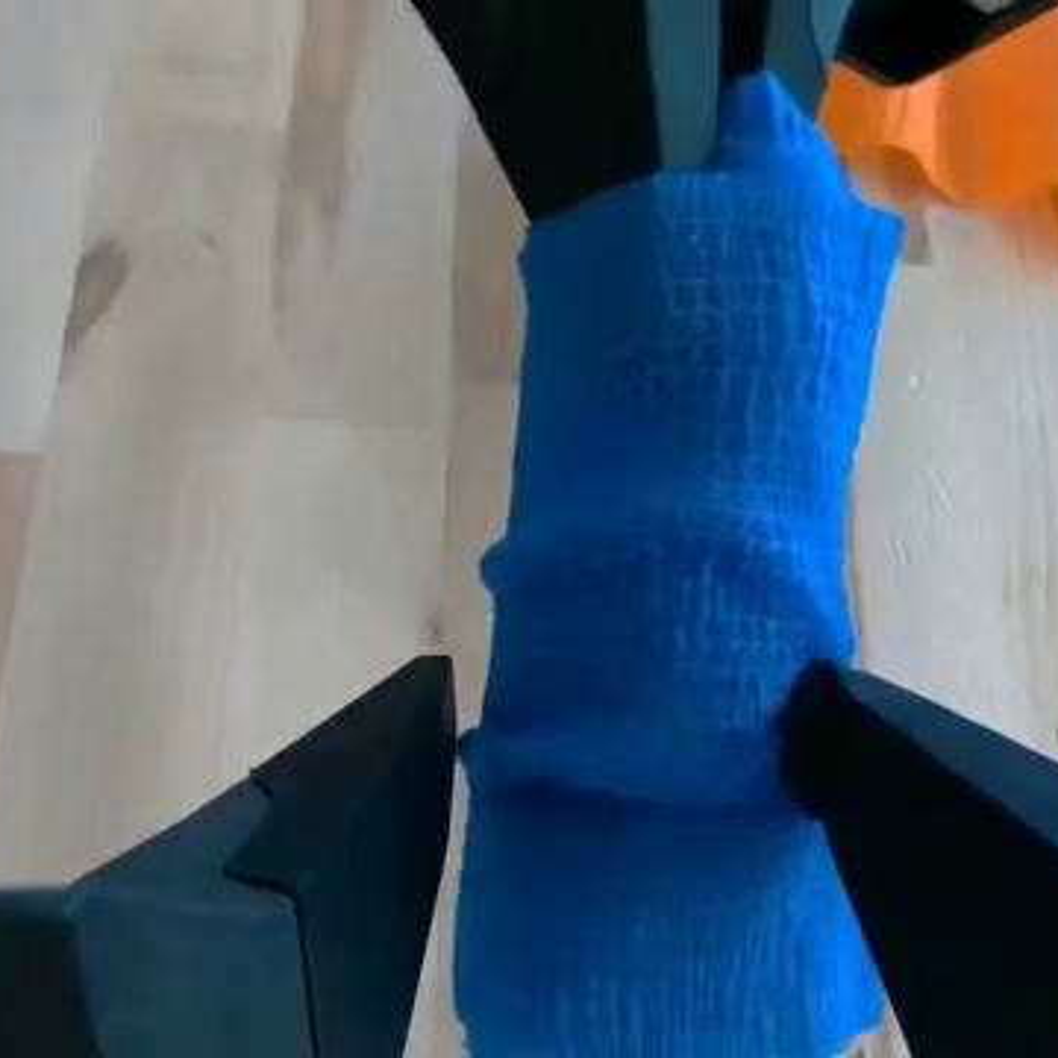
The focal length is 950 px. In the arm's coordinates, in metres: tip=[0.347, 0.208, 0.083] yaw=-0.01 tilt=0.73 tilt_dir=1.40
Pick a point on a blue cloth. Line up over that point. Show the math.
Blue cloth: at (659, 938)
Where the gripper would land: (641, 694)
Error right in the image ≈ -0.001 m
Error up in the image ≈ -0.025 m
Image right, in the arm's axes = (cos(yaw), sin(yaw)) = (cos(-0.01), sin(-0.01)) = (1.000, -0.010)
Image up, in the arm's axes = (-sin(yaw), cos(yaw)) = (0.010, 1.000)
Move = error right × image right + error up × image up = -0.001 × (1.000, -0.010) + (-0.025) × (0.010, 1.000) = (-0.001, -0.025) m
Target = tip + move = (0.347, 0.208) + (-0.001, -0.025) = (0.346, 0.183) m
Length of the move = √((-0.001)² + (-0.025)²) = 0.025 m
Lined up already (within 0.02 m)? 0.025 ≥ 0.02, so no
